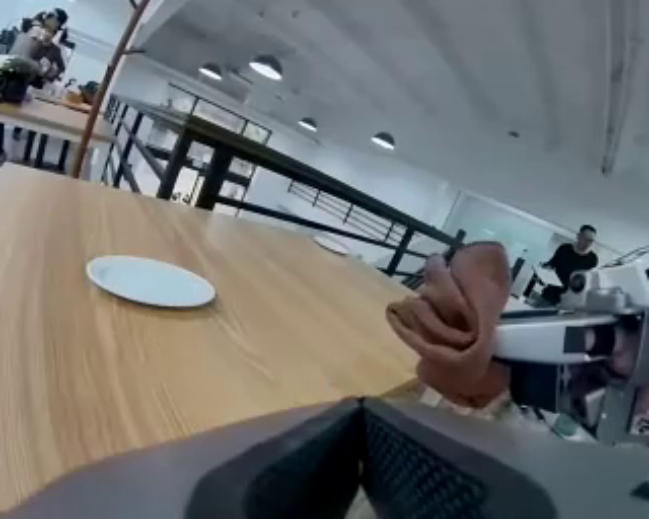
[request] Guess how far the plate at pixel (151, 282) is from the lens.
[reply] 41cm
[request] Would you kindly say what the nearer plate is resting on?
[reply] The plate is resting on a wooden table.
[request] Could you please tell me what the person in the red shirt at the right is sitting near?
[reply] The person's shirt is black, not red.
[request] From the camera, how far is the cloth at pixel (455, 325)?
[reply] 17cm
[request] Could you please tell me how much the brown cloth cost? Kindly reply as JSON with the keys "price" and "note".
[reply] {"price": null, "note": "The cloth's price can't be told from the photo."}
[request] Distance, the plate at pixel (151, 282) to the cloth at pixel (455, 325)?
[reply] 40cm
